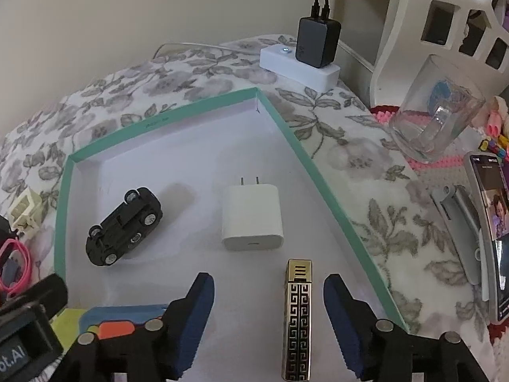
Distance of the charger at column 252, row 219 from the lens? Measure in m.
That's 0.166 meters.
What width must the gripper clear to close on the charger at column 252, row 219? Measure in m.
About 0.040 meters.
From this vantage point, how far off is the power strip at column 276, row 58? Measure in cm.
Looks like 29.7 centimeters.
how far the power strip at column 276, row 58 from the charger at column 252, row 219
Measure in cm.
Close to 26.2 centimeters.
